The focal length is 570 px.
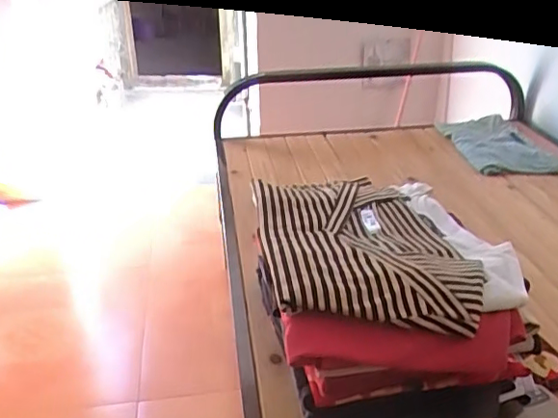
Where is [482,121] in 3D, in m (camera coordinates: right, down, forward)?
(0.509, -0.218, 1.419)

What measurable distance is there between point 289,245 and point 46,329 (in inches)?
37.22

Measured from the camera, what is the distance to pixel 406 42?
216.8 centimetres

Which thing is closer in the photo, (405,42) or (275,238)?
(275,238)

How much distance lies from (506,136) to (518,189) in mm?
271

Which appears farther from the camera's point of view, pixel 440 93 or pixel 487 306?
pixel 440 93

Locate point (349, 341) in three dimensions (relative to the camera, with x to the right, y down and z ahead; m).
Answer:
(0.061, 0.115, 0.495)

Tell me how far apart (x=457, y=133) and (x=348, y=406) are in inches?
38.74

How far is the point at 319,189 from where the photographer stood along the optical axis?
76.7 centimetres

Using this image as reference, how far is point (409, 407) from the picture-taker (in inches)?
22.29

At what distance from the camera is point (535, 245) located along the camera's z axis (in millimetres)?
909

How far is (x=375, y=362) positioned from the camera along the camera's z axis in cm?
50.3

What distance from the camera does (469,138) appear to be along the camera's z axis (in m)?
1.36

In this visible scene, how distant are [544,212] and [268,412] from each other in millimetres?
665

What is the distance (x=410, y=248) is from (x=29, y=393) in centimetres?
96.8

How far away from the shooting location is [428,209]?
0.74m

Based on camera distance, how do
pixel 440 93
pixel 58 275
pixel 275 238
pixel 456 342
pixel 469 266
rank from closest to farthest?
pixel 456 342 < pixel 469 266 < pixel 275 238 < pixel 58 275 < pixel 440 93

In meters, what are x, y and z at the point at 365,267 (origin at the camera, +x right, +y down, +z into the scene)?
(0.085, 0.057, 0.560)

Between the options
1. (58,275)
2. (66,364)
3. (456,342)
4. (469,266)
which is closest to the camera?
(456,342)

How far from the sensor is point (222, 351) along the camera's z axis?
1.51m

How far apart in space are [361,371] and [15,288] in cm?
119.8

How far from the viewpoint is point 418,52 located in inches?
87.47
